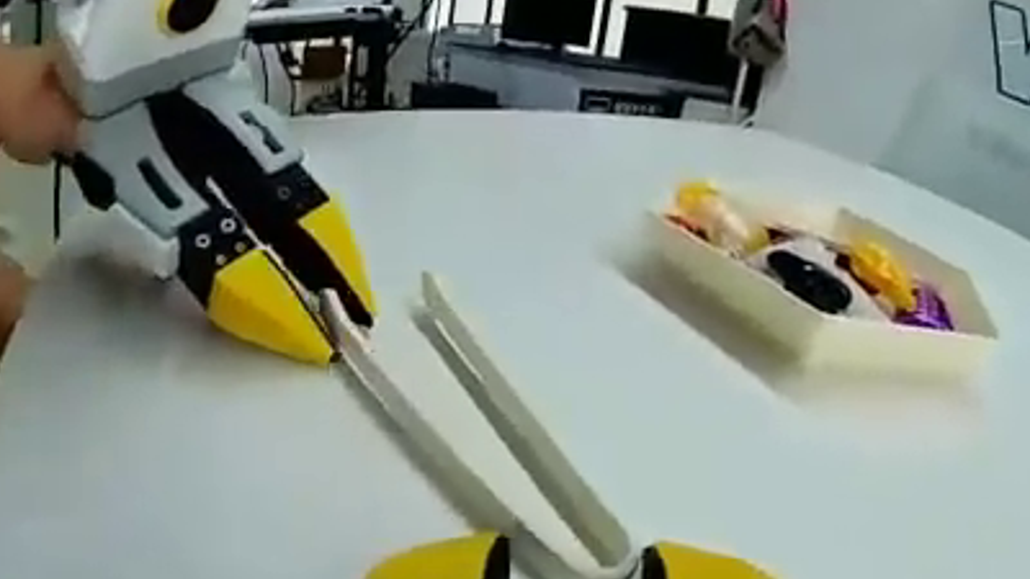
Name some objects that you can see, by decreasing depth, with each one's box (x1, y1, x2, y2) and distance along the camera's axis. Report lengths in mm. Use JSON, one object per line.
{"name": "black computer monitor", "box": [621, 5, 736, 90], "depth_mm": 3168}
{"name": "wrapped candy", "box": [675, 183, 770, 257], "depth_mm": 308}
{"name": "wrapped candy", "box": [847, 242, 917, 314], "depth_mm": 254}
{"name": "wrapped candy", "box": [894, 283, 955, 332], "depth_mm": 250}
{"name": "white tray", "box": [646, 193, 999, 378], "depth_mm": 204}

